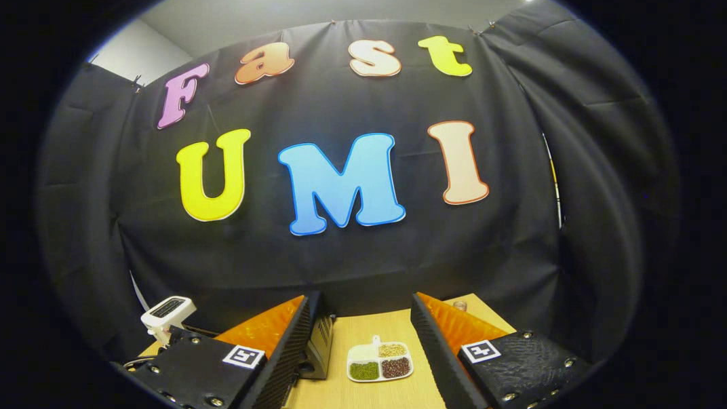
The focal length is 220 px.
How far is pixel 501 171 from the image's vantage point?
604 mm

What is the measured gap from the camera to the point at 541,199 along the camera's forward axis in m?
0.600

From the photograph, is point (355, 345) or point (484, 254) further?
point (484, 254)

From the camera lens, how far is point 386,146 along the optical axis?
1.914 ft

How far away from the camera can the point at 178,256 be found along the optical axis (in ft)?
1.759

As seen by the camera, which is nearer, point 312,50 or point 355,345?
point 355,345

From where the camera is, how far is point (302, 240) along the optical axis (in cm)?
58.7

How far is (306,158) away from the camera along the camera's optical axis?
0.570m

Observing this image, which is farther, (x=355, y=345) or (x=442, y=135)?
(x=442, y=135)

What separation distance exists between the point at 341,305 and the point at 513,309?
2.309 ft

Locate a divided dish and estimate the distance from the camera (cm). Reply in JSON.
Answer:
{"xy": [379, 360], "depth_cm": 38.9}

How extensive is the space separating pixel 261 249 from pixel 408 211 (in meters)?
0.449

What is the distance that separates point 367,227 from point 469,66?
2.552 feet

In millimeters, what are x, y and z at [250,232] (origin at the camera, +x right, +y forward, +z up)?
(-332, 572, -92)

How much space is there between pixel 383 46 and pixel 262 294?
104.6 centimetres

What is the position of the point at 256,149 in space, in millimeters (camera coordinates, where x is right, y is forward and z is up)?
(-312, 558, 184)

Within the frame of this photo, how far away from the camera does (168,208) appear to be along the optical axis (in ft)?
1.736

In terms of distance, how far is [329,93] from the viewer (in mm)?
564
